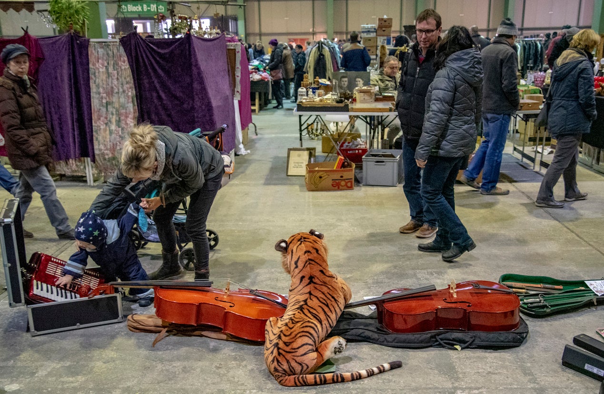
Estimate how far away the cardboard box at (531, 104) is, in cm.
678.1
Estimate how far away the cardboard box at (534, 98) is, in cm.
726.2
